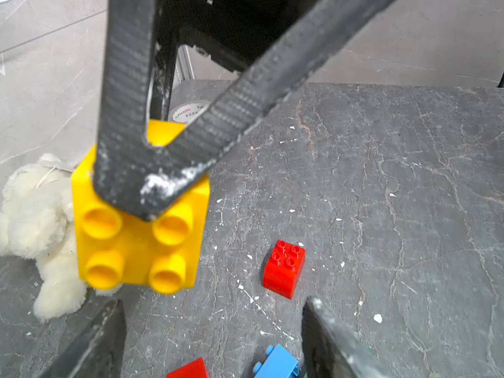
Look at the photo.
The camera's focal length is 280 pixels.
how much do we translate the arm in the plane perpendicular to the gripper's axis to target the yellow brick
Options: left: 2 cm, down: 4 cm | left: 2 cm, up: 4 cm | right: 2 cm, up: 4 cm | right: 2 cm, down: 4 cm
left: 2 cm, up: 4 cm
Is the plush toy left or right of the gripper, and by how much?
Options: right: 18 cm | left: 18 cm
left: 18 cm
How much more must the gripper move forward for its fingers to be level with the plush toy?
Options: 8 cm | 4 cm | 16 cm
16 cm
